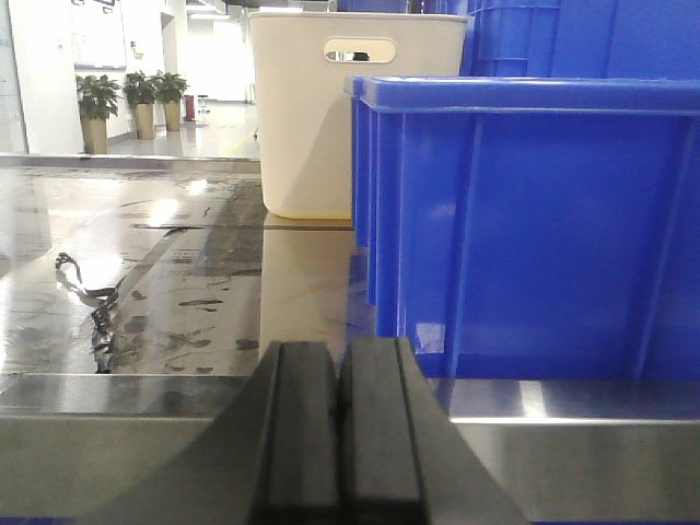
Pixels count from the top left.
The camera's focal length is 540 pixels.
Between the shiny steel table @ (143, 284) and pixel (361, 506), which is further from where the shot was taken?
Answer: shiny steel table @ (143, 284)
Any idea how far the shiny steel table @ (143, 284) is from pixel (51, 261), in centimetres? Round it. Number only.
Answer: 12
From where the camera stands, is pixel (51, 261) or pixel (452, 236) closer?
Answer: pixel (452, 236)
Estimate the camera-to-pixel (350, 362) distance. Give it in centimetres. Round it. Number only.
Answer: 10
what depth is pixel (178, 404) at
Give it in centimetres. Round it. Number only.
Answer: 26
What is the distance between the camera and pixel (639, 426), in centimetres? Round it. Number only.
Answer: 25
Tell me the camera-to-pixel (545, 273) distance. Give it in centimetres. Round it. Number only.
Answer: 28
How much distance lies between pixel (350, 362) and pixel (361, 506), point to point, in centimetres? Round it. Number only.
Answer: 3
